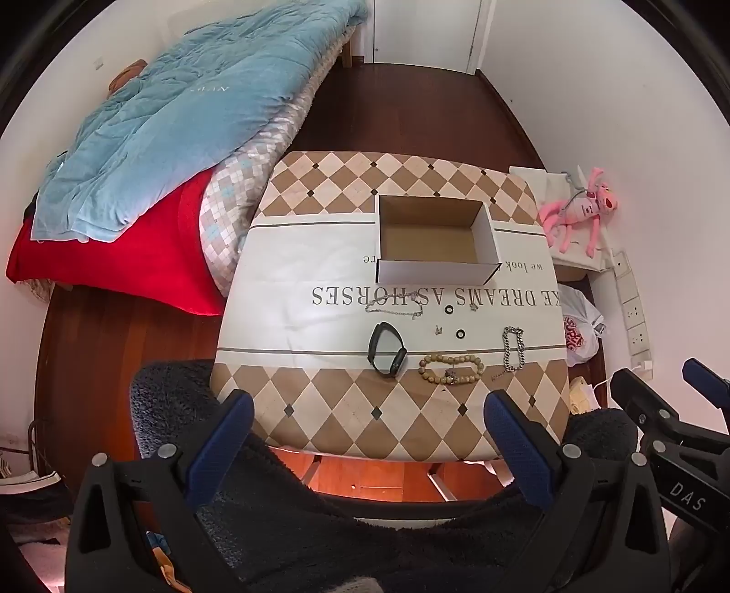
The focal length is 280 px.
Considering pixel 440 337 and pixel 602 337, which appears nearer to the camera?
pixel 440 337

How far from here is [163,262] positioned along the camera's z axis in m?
0.510

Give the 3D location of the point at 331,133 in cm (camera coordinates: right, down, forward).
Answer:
(-17.8, -89.8, 122.2)

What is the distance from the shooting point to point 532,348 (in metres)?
0.391

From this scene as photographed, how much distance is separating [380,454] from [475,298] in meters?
0.273

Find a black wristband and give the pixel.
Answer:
(387, 349)

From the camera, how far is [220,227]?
464mm

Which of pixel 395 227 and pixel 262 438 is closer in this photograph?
pixel 262 438

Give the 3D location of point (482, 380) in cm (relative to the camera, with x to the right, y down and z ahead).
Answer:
(16.8, 10.2, 37.5)

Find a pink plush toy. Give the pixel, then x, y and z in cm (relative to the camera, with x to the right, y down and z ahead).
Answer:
(577,212), at (74.2, -34.1, 73.6)

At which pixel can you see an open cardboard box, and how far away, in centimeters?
(436, 240), 45.4 centimeters

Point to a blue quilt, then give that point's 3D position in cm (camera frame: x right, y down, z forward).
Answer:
(183, 119), at (-36.8, -38.2, 37.3)

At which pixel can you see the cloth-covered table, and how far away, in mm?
[320, 283], 429 mm

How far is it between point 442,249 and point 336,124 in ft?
4.042

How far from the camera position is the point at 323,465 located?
70.9 cm

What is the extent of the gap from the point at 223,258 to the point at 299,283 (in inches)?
7.58

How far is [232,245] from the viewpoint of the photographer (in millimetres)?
481

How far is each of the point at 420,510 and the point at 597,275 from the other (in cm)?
99.9

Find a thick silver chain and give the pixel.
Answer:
(513, 348)

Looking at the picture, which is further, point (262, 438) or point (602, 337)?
point (602, 337)

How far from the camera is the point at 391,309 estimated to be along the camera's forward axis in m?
0.413

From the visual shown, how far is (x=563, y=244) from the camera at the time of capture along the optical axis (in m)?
0.749

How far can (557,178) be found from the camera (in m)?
0.829
